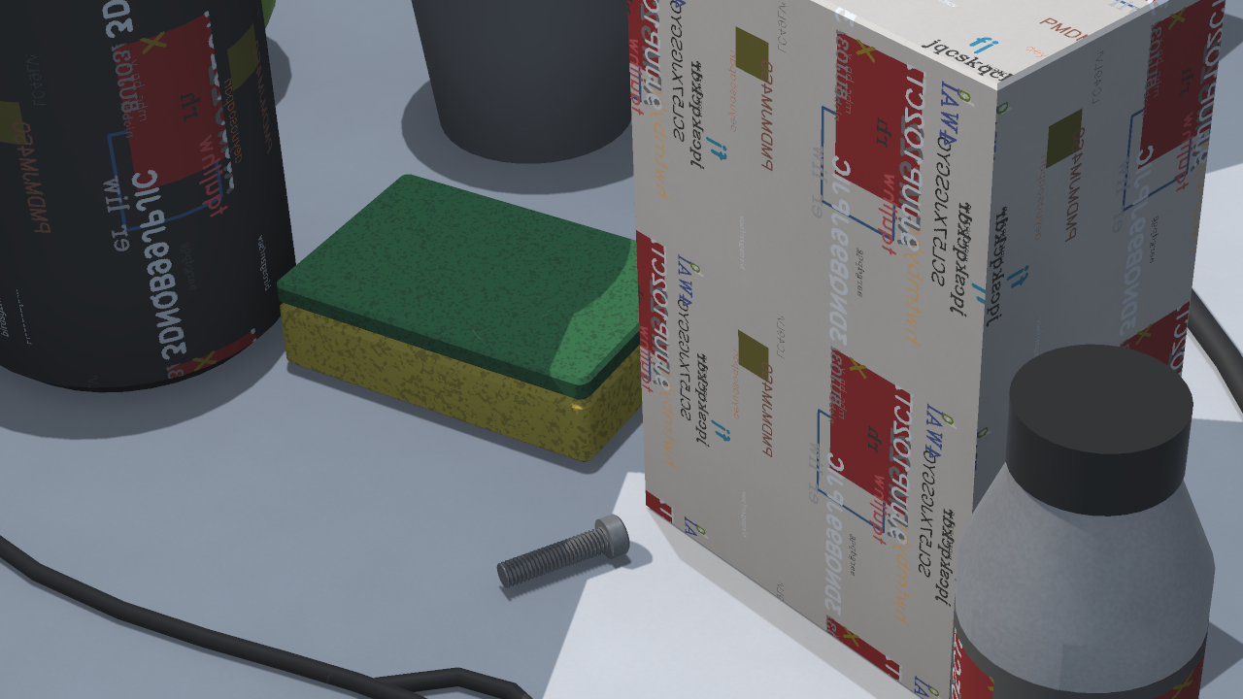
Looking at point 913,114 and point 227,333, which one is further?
point 227,333

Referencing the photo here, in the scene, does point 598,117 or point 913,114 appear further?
point 598,117

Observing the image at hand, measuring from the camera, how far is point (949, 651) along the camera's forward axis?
51.5 centimetres

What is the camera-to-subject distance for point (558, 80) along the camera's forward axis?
68.6cm

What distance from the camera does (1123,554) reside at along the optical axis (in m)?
0.423

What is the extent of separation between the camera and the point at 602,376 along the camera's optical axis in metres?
0.587

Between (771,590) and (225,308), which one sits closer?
(771,590)

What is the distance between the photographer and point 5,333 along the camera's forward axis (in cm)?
61.6

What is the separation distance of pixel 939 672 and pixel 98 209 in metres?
0.219

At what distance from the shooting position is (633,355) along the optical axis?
1.969 feet

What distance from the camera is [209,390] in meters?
0.625

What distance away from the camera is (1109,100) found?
18.09 inches

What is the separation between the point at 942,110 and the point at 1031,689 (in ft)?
0.332

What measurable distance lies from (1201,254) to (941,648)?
18.5 centimetres

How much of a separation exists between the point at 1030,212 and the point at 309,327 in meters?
0.219

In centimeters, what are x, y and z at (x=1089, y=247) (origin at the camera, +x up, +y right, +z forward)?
(1.9, 8.7, 47.6)

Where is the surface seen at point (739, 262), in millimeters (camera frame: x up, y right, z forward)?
(17, 24, 514)
